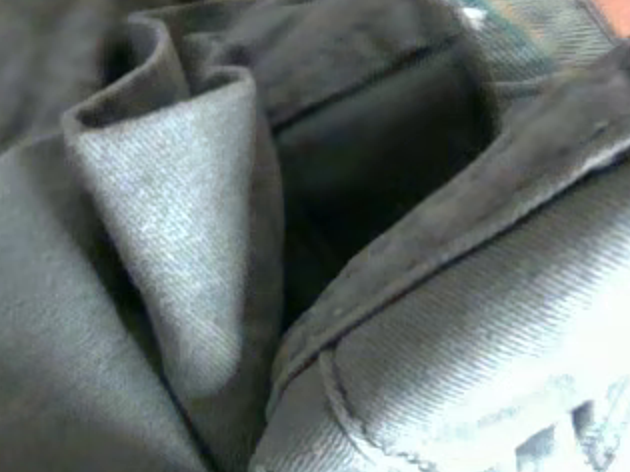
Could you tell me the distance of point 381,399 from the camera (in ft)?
0.237

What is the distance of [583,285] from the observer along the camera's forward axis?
2.77 inches

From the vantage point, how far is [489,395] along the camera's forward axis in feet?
0.239

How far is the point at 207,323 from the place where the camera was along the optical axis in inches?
3.30

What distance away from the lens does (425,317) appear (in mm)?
74

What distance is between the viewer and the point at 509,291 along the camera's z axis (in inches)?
2.82

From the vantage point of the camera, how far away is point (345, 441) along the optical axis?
7.1cm

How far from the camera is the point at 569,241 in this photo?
71mm

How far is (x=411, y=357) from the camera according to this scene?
7.3cm
